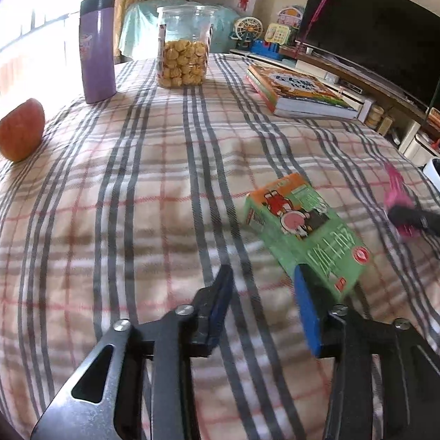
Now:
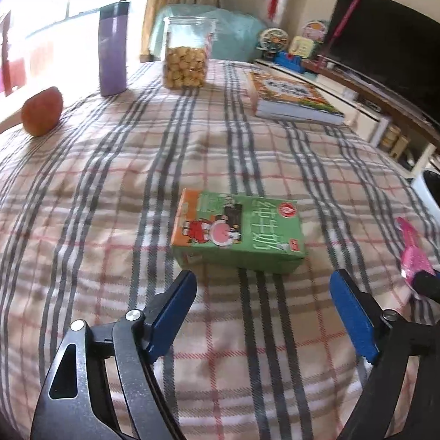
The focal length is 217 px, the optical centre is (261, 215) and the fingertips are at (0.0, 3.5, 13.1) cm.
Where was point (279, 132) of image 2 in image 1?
[309, 134]
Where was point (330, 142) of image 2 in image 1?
[356, 141]
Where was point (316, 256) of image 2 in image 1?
[381, 264]
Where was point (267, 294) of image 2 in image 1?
[356, 311]
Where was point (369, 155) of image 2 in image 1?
[389, 151]
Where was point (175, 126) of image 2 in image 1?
[195, 133]
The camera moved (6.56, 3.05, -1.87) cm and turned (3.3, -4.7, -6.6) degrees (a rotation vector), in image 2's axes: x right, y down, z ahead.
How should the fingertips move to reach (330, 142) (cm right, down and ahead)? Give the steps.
In image 1: (356, 141)
Lens distortion: too large to triangulate
Estimated depth ≈ 28.0 cm
Right of the camera ≈ 9.8 cm
Down from the camera ≈ -10.2 cm
Offset = (right, down, depth) - fingertips = (9.8, -10.2, 28.0) - (0.0, 3.5, 13.1) = (9.8, -13.7, 14.9) cm
Would the fingertips close on that exact spot? no
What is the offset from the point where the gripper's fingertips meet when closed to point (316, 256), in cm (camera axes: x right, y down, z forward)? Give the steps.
In image 1: (381, 264)
Lens distortion: too large to triangulate
Estimated depth ≈ 16.8 cm
Right of the camera ≈ 4.5 cm
Down from the camera ≈ 3.3 cm
Offset = (right, down, depth) - fingertips = (4.5, 3.3, 16.8) - (0.0, 3.5, 13.1) = (4.5, -0.2, 3.7) cm
Would the fingertips close on that exact spot? no
